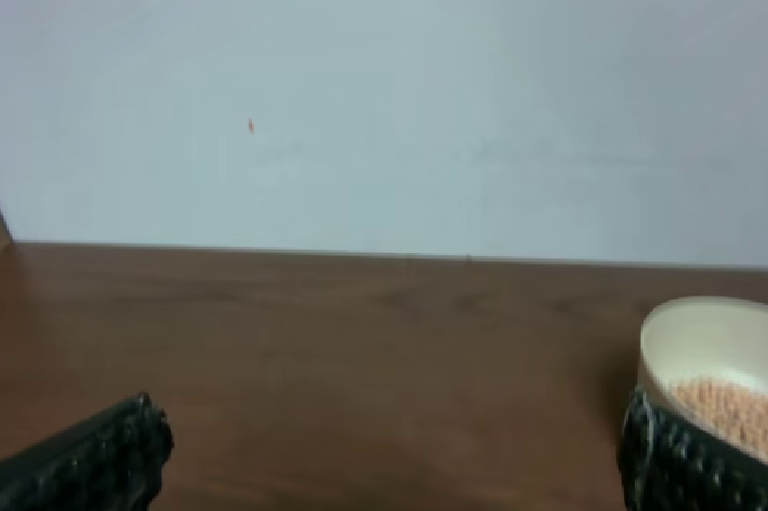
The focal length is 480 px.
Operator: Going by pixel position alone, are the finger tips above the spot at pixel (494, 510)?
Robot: yes
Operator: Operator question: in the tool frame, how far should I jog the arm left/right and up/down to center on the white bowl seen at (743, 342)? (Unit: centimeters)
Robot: right: 27 cm / down: 15 cm
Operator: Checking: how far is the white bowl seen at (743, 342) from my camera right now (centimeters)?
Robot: 38 cm
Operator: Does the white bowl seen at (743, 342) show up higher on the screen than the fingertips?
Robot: yes
